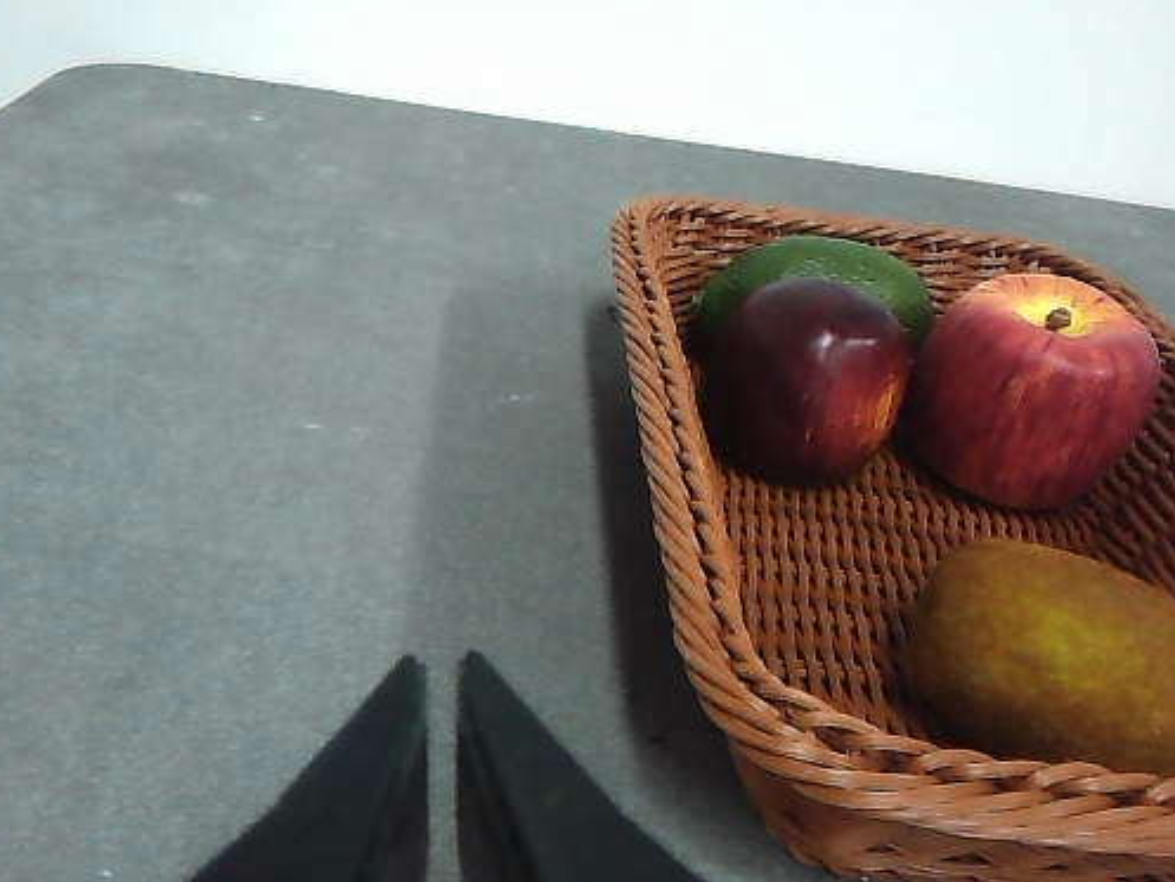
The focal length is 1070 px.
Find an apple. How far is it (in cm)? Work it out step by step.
Location: (1036, 374)
Endpoints: (963, 488), (1096, 289)
Size in pixels = sqrt((1096 - 963)^2 + (488 - 289)^2) = 239 px
Real size ≈ 7.8 cm
Depth = focal length * real size / size in pixels = 1070 * 7.8 / 239 = 34.9 cm
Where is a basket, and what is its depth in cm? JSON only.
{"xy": [795, 582], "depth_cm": 32.4}
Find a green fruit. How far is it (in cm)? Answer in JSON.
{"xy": [1043, 653], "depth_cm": 24.7}
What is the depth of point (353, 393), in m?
0.391
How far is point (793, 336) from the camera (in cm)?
34.4
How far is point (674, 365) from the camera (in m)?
0.325
